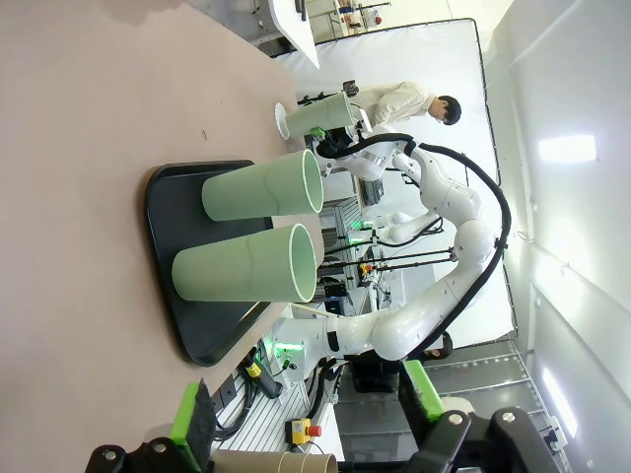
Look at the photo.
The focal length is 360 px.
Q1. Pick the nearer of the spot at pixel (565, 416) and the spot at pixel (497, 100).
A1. spot at pixel (565, 416)

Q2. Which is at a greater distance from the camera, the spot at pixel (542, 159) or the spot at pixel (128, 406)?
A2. spot at pixel (542, 159)

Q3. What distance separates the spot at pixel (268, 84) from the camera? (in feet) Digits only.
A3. 2.6

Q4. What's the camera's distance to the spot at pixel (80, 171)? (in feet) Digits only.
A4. 0.9

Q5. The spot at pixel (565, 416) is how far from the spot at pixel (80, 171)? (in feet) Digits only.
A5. 13.8

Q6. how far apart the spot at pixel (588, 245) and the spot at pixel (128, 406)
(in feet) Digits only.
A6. 11.5

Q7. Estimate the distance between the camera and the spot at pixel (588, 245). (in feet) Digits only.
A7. 8.4

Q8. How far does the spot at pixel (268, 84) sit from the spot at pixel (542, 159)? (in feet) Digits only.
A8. 11.8

